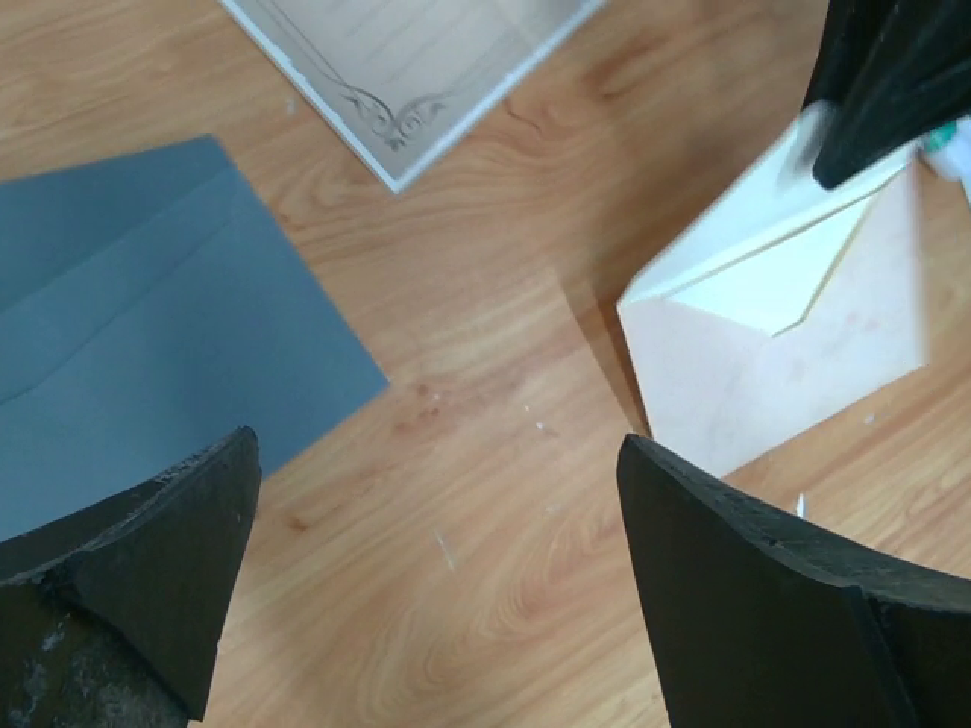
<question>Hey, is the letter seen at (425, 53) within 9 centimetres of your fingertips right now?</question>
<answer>nope</answer>
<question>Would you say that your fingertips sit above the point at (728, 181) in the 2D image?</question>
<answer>nope</answer>
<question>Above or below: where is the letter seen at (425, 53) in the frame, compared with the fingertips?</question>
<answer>above</answer>
